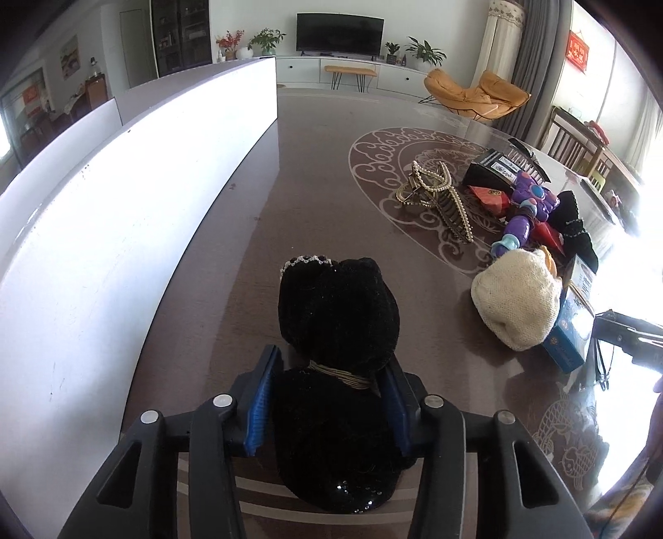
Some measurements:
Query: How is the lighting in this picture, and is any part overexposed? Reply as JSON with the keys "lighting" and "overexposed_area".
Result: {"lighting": "bright", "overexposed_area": "right side"}
Query: Of point (267,368) and point (408,259), which is a longer way from the camera?
Result: Point (408,259).
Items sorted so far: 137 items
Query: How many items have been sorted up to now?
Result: 137 items
Query: Tell me the distance from the camera to point (452,307).
Result: 14.7 cm.
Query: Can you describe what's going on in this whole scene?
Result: A gripper reaches over a glossy brown table with a decorative pattern, with its jaws on either side of a soft black item that is narrow in the middle. To the right is a pile of small things, including a cream fuzzy item, purple and red pieces, a beaded item and some boxes. Behind the table is a bright living room with a TV on a white cabinet, potted plants and a tan lounge chair.
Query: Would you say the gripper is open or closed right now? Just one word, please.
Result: Open
Query: Find the distance between the black velvet bow at pixel (338,319) and the camera.
Result: 9.1 cm.
